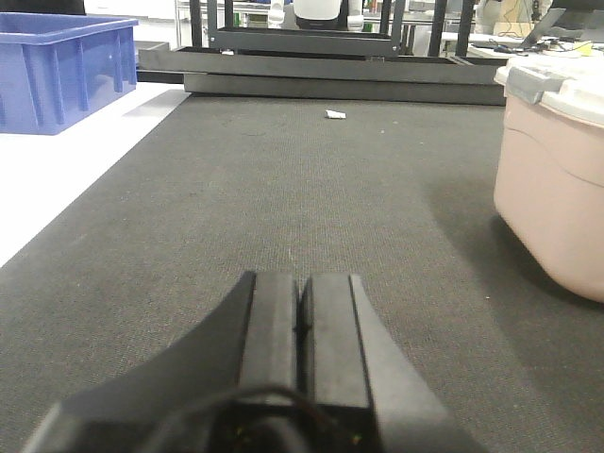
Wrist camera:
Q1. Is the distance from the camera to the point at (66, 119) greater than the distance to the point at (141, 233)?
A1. yes

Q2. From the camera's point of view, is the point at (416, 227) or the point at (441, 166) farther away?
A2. the point at (441, 166)

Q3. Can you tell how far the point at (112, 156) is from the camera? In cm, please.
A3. around 64.5 cm

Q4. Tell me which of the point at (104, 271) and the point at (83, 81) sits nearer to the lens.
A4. the point at (104, 271)

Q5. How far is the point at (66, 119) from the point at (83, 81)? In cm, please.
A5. around 7.3 cm

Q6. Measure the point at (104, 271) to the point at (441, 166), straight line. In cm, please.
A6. around 46.3 cm

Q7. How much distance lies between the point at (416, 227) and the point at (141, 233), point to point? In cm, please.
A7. around 27.3 cm

